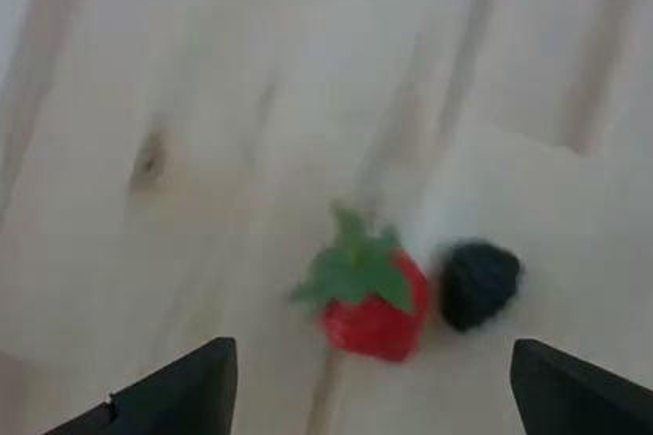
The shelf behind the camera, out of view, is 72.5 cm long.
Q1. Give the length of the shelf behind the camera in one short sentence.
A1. The shelf behind the camera is 72.5 cm long.

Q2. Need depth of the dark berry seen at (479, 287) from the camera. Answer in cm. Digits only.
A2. 14.5

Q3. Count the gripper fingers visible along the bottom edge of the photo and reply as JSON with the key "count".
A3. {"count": 2}

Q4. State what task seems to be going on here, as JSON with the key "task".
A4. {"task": "reaching toward the berry-like items on a wooden surface, possibly to pick one up"}

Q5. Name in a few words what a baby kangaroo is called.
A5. A joey.

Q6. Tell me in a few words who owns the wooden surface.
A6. Can't tell from the photo.

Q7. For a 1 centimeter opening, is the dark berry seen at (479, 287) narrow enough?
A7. No

